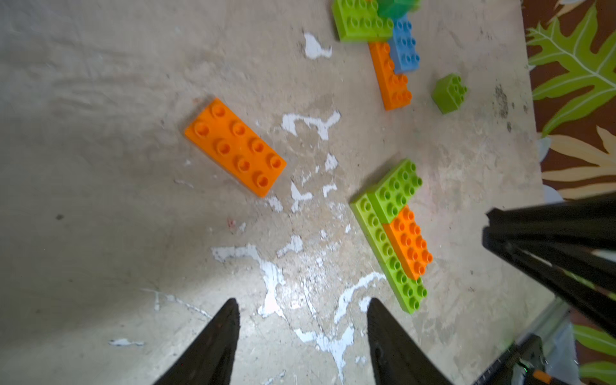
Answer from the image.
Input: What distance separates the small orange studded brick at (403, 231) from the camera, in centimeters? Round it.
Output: 21 centimeters, roughly.
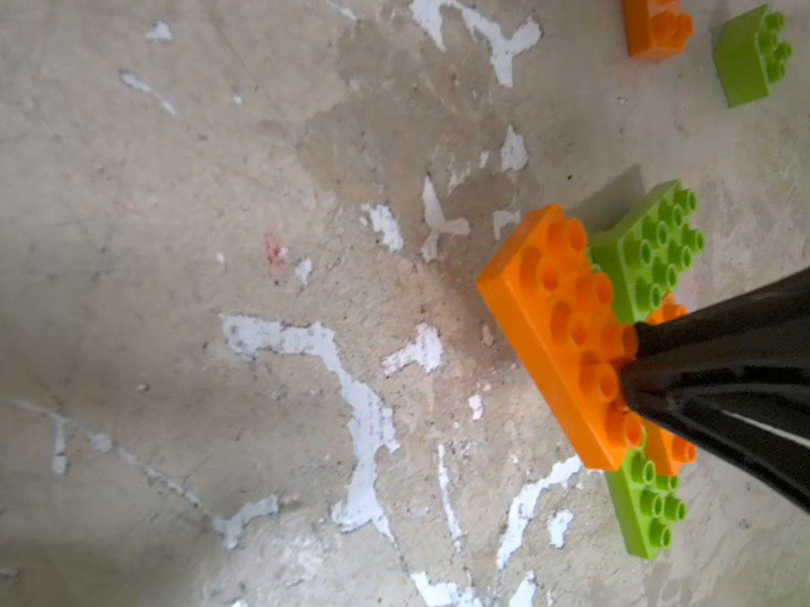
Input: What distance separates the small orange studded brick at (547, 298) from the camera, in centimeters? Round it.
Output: 13 centimeters, roughly.
